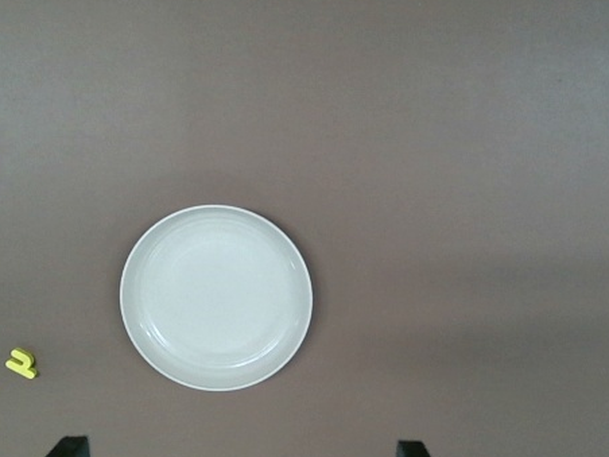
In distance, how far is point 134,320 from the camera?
539mm

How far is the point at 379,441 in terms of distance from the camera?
0.580 m

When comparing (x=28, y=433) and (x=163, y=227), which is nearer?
(x=163, y=227)

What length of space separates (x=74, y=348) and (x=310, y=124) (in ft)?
1.158

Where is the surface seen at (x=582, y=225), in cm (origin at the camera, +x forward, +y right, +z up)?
(55.8, 29.1, 0.2)

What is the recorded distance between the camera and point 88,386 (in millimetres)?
564

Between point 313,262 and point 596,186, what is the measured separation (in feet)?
0.995

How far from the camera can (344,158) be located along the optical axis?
0.542 meters

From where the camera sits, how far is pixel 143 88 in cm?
52.7

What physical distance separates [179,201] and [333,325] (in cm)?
21.0

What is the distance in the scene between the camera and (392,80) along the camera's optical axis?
535 millimetres

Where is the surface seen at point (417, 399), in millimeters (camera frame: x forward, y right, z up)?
(575, 125, -191)

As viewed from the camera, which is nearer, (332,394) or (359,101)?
(359,101)

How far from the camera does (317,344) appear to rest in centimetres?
56.5

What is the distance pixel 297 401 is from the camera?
0.572m

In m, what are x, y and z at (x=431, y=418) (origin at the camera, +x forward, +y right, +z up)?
(0.579, 0.143, -0.214)

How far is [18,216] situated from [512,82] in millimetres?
528

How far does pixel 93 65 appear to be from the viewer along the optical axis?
523 mm

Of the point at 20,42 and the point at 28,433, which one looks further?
the point at 28,433

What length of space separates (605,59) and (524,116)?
9.4 cm

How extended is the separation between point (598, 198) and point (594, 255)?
0.196ft
